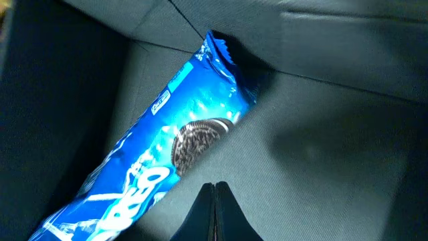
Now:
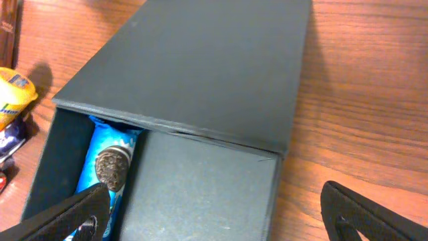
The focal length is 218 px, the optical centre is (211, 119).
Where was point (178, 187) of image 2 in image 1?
[244, 145]
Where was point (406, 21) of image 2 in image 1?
out of view
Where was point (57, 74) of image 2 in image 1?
out of view
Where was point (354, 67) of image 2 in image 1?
out of view
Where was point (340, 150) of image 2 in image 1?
out of view
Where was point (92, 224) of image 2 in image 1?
on the gripper
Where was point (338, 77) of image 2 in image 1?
out of view
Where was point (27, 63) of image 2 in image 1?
out of view
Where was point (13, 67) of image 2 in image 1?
out of view
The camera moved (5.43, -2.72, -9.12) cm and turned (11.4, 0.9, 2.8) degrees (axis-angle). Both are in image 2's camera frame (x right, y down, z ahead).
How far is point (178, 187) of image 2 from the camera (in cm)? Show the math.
Match in image 1: (244, 145)
Lens distortion: small
With the camera's turn undone = (244, 145) rotated by (-11.4, -0.9, -2.8) degrees = (244, 189)
Shift in x = 244 - 178 = 66 px
Pixels from centre = 244 - 211 = 33 px
Depth = (focal length * move right - pixels from centre * move ahead) / shift = (218 * 5.43 - 33 * (-9.12)) / 66 = (1183.74 - (-300.96)) / 66 = 1484.7 / 66 = 22.5 cm
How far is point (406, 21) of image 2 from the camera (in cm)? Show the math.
Match in image 1: out of view, so can't triangulate
Depth by eye: about 19.3 cm
